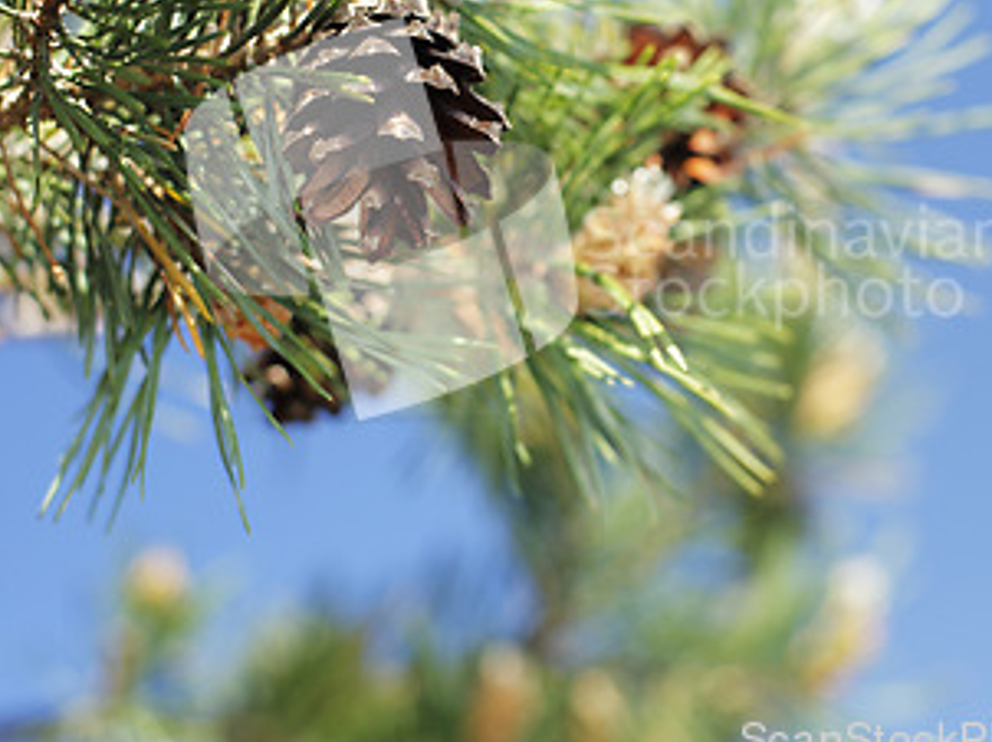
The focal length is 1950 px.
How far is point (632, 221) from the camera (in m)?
0.407
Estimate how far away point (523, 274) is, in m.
0.397
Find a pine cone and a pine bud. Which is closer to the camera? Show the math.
Pine cone: pixel (392, 126), depth ≈ 31.9 cm
Pine bud: pixel (629, 238), depth ≈ 40.5 cm
Compare the depths: 31.9 < 40.5
Answer: pine cone
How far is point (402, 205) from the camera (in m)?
0.327
